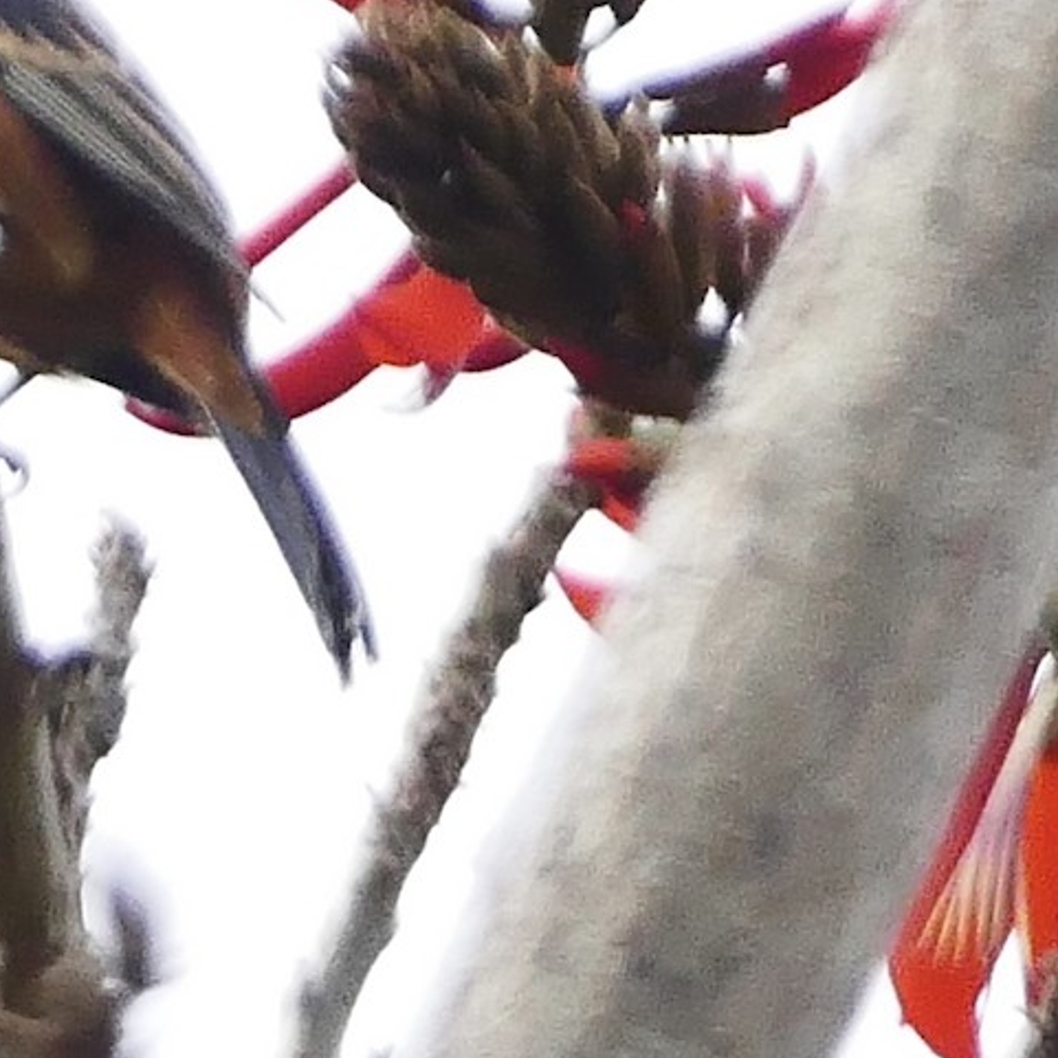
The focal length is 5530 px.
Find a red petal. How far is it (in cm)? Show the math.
Position in the image: (929, 933)
Edges: (929, 1045), (1023, 660)
Size in the image = √((1023 − 929)² + (1045 − 660)²) = 396 px
Physical size ≈ 6.1 cm
Depth = focal length × physical size ÷ size in the image = 5530 × 6.1 ÷ 396 = 85.2 cm
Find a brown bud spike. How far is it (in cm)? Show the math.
Position in the image: (522, 192)
Edges: (364, 14), (696, 383)
Size in the image = √((696 − 364)² + (383 − 14)²) = 496 px
Physical size ≈ 7.3 cm
Depth = focal length × physical size ÷ size in the image = 5530 × 7.3 ÷ 496 = 81.4 cm
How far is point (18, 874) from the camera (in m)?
0.80
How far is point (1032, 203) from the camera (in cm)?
68.3
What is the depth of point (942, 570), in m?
0.67
